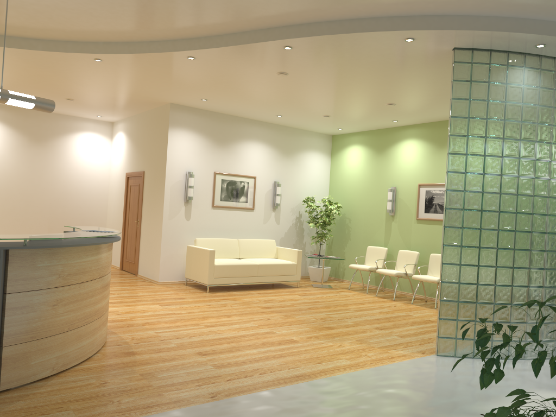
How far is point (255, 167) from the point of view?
10.1 metres

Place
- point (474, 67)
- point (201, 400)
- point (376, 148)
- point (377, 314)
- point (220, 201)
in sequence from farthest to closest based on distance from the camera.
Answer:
point (376, 148), point (220, 201), point (377, 314), point (474, 67), point (201, 400)

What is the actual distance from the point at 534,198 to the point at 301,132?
615 centimetres

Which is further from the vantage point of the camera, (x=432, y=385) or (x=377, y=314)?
(x=377, y=314)

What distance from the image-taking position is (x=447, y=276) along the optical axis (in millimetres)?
5223

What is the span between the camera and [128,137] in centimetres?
1054

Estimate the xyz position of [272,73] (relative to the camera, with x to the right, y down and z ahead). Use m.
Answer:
(-0.07, -1.85, 6.59)

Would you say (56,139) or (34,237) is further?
(56,139)

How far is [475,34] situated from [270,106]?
4.36 metres

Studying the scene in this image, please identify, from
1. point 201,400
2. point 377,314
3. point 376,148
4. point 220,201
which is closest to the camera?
point 201,400

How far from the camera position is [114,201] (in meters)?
11.0

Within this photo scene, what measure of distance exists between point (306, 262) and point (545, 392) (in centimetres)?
695

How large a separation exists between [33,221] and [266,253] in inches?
203

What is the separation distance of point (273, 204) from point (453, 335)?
5.68 meters

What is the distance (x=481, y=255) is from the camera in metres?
5.21

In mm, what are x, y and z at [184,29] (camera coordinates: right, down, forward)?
(-1084, -2078, 5574)

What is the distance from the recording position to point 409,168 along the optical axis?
9510mm

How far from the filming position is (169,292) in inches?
319

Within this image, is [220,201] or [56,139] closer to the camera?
[220,201]

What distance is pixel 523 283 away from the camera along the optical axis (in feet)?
17.3

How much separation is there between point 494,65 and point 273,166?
570 cm

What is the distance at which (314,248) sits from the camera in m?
11.1

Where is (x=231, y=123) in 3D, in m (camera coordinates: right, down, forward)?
(-0.94, -1.71, 9.66)
